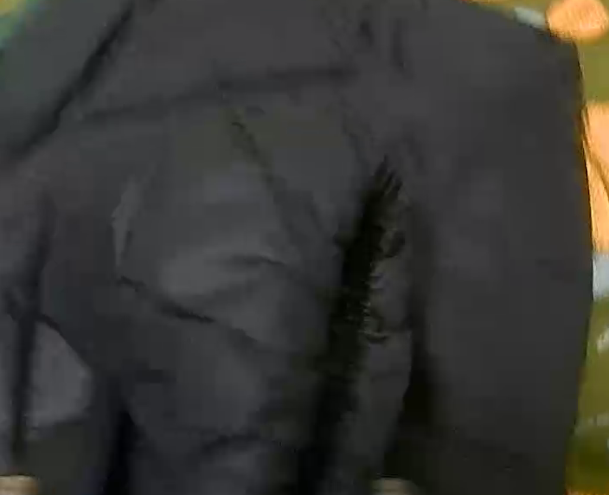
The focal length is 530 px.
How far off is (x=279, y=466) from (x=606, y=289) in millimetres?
87

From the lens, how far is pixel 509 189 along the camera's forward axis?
0.12 meters

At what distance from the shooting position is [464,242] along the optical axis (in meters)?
0.12

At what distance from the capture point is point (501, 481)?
8.2 cm

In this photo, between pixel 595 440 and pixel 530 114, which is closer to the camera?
pixel 595 440

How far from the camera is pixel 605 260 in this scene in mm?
118

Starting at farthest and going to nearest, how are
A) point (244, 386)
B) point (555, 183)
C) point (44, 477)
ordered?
point (555, 183), point (244, 386), point (44, 477)

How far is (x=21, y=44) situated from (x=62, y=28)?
20 millimetres

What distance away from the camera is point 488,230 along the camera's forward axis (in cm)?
11.9

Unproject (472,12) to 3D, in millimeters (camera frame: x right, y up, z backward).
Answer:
(54, 70, -147)

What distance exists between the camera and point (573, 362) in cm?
10.7

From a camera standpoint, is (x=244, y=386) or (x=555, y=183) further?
(x=555, y=183)

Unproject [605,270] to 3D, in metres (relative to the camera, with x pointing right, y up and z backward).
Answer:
(0.076, -0.006, -0.117)

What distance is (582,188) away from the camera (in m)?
0.12

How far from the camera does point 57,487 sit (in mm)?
72

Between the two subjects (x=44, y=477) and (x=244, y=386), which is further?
(x=244, y=386)

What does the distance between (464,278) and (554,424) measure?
3.8 centimetres

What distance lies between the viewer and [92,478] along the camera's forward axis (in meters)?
0.08

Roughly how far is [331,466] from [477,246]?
0.06 m

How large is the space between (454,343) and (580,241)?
1.66 inches

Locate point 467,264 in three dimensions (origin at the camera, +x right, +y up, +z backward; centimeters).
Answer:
(3.7, -0.4, -11.6)

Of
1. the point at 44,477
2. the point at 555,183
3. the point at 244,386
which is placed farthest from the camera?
the point at 555,183
